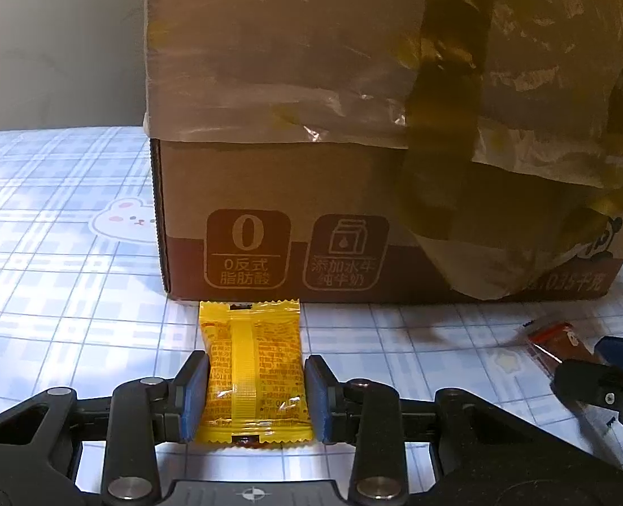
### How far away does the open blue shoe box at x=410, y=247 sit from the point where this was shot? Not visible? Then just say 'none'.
none

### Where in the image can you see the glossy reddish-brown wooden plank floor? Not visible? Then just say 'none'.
none

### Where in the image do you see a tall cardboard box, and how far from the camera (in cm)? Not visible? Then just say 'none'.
x=377, y=153, 17.7 centimetres

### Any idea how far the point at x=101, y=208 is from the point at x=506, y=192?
25.6 centimetres

